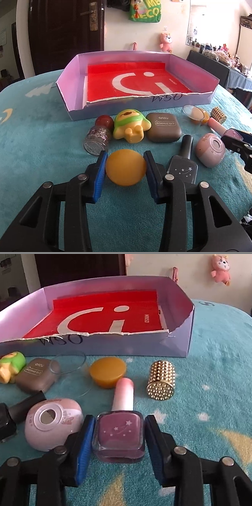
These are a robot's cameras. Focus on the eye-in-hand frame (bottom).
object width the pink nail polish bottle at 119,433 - 3.2 cm
